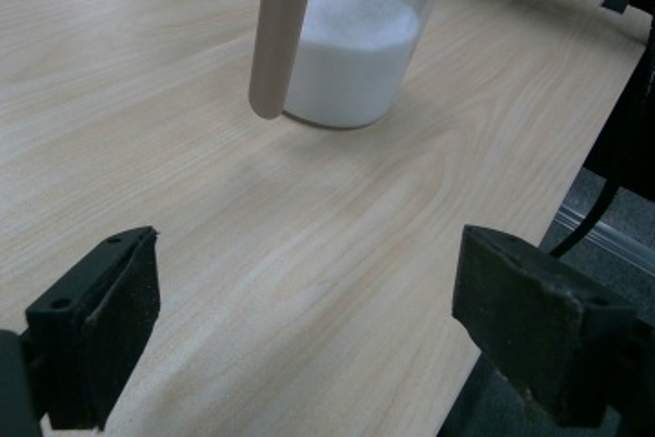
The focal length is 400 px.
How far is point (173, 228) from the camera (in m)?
0.159
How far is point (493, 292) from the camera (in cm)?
8.1
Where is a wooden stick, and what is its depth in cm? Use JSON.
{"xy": [273, 55], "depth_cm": 15.3}
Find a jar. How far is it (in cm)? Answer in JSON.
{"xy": [350, 62], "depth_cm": 18.3}
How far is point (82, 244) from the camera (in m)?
0.148
